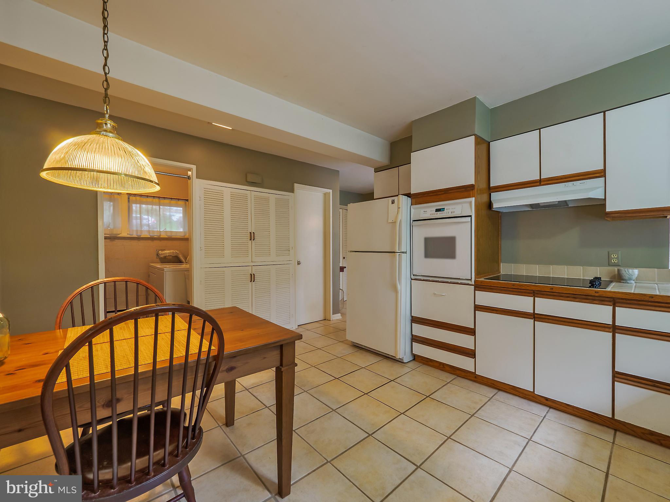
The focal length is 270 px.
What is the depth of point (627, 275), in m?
1.95
